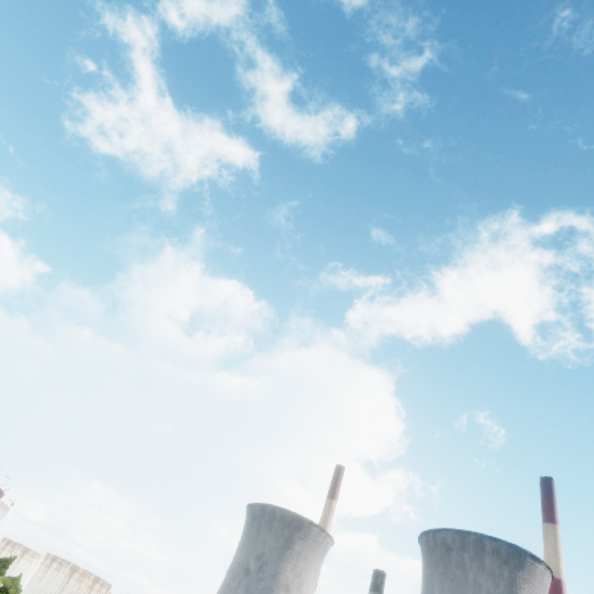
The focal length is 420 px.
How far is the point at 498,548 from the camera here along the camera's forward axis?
80.0 metres

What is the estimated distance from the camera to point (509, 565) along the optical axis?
78.9 metres

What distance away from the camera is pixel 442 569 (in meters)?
82.6

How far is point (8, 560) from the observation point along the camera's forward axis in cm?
2855

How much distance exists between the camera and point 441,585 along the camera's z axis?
266ft

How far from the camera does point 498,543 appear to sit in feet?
264

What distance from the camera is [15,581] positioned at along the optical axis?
2797 centimetres
